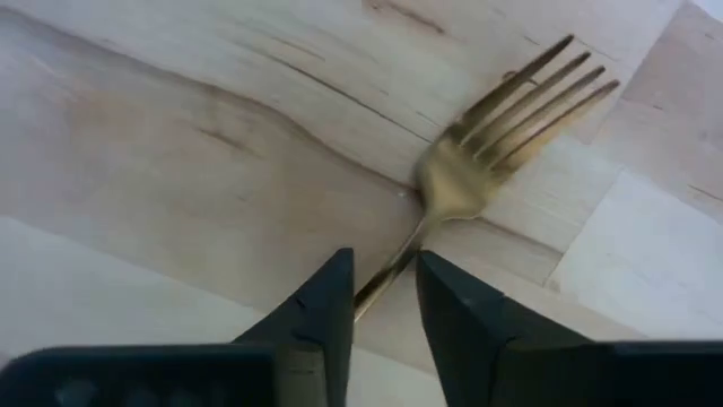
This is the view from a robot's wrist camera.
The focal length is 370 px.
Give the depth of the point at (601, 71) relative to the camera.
approx. 0.098 meters

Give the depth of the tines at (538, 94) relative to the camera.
approx. 0.099 meters

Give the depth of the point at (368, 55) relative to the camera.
approx. 0.093 meters

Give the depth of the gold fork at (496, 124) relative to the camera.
approx. 0.100 meters

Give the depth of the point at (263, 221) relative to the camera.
approx. 0.103 meters

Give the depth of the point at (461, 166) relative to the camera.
approx. 0.103 meters

